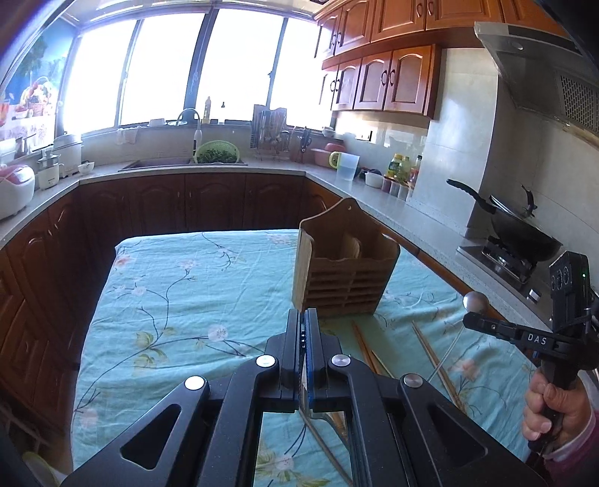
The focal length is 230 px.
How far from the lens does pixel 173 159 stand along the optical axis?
4.735ft

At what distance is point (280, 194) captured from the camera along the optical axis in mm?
1390

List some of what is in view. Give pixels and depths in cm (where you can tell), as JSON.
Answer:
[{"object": "teal floral tablecloth", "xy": [180, 300], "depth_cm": 38.5}, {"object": "slatted wooden utensil holder", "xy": [344, 277], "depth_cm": 34.9}, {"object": "spoon", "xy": [475, 301]}, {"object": "wok", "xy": [524, 232]}, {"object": "stone counter", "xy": [430, 232], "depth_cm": 78.6}]

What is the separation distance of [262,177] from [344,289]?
1.104 metres

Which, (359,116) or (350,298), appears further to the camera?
(359,116)

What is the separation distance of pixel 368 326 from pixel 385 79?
4.785 feet

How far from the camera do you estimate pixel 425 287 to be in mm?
523

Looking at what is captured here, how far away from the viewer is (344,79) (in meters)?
1.527

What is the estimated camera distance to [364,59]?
1.249 m

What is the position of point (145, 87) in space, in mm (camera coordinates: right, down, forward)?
(-1219, -1269, 1173)

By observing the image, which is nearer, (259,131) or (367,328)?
(367,328)

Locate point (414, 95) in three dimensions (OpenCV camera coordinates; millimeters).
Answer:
(577, -811, 926)

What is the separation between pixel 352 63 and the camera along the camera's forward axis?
137.4 centimetres

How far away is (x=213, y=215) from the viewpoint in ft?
4.215

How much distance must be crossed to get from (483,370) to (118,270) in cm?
76.7

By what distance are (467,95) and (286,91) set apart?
4.460ft

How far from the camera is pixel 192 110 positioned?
137.0 centimetres

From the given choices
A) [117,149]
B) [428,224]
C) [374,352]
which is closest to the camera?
[374,352]
